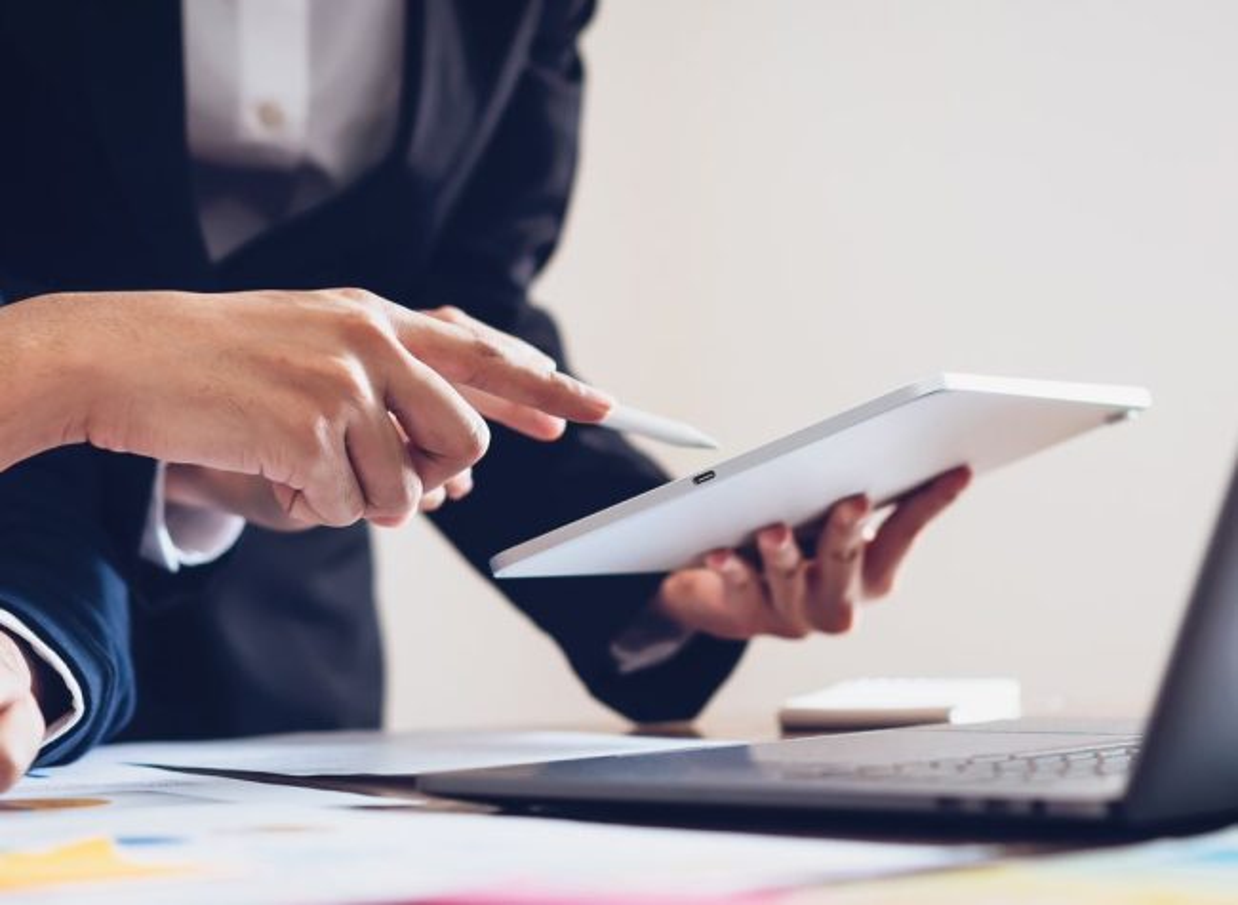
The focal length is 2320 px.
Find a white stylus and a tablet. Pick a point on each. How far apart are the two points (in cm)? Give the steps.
White stylus: pixel (656, 427), depth ~ 95.4 cm
Tablet: pixel (827, 471), depth ~ 93.9 cm
Gap in the image plane ~ 7.1 cm
Depth gap = 95.4 - 93.9 = 1.5 cm
Distance = sqrt(gap in the image plane**2 + depth gap**2) = sqrt(7.1**2 + 1.5**2) = 7.3 cm
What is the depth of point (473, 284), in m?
1.238
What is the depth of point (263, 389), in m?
0.787
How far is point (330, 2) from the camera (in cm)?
118.0
